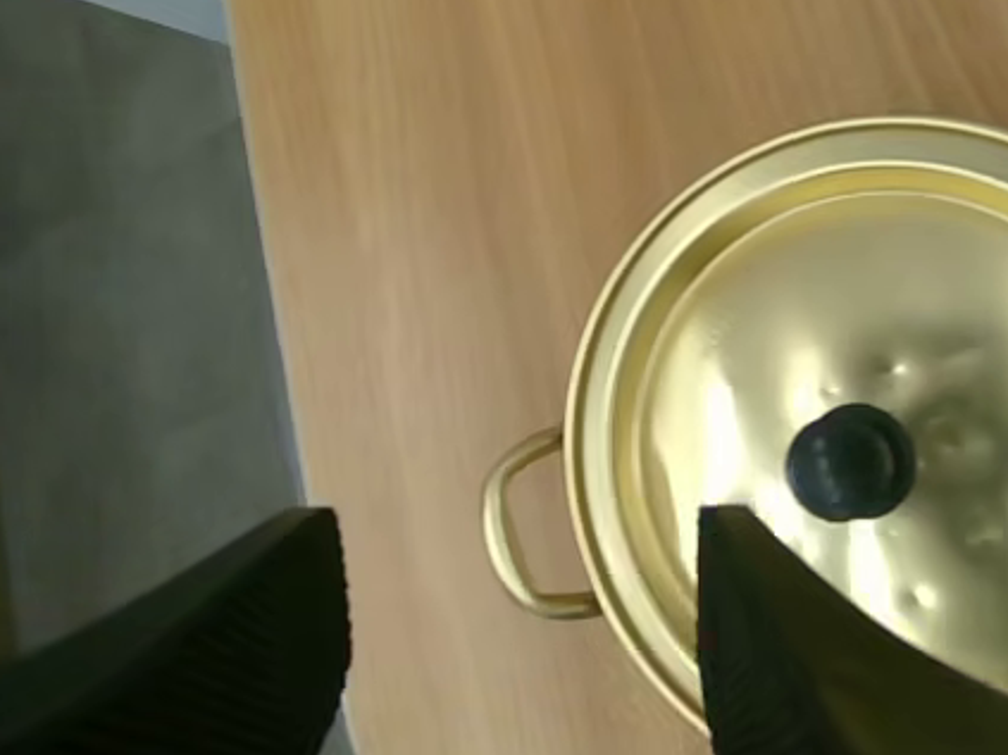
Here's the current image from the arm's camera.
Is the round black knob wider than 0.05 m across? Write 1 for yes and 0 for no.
0
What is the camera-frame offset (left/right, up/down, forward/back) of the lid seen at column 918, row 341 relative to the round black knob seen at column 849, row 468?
Right: 0.028 m, up: 0.027 m, forward: 0.038 m.
